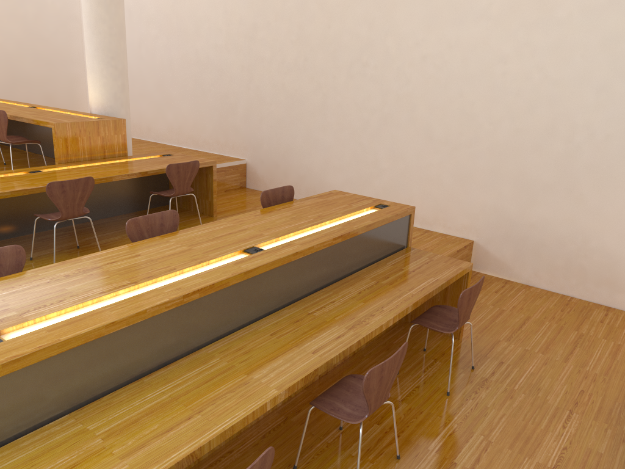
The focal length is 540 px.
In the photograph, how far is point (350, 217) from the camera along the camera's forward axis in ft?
12.7

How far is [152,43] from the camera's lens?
7.75 meters

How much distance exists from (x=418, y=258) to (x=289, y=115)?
10.5 feet

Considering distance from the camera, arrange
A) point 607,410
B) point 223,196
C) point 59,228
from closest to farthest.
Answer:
1. point 607,410
2. point 59,228
3. point 223,196

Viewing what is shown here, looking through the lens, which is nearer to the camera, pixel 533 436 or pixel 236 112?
pixel 533 436

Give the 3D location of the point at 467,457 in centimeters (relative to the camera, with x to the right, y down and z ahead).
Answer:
(81, 117, 284)

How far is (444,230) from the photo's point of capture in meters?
5.61

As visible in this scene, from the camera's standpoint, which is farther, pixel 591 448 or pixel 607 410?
pixel 607 410

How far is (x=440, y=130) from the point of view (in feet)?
17.7

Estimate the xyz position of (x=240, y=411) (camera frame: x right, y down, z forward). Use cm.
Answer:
(-28, 70, 214)

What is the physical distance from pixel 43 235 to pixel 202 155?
271cm

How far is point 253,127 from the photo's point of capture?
6.91 meters

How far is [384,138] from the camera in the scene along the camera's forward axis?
5798mm

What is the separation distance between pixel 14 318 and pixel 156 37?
6.42 metres

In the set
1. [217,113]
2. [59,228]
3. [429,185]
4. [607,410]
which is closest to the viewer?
[607,410]

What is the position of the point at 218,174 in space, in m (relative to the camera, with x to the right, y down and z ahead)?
(-1.17, -0.75, 6.76)

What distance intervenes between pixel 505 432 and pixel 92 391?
7.26ft

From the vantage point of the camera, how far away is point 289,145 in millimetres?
6613

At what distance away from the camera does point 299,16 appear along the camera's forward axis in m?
6.12

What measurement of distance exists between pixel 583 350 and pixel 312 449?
92.0 inches

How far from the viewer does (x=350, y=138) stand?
19.9ft

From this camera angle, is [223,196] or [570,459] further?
[223,196]

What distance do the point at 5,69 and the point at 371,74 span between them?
5.62 m
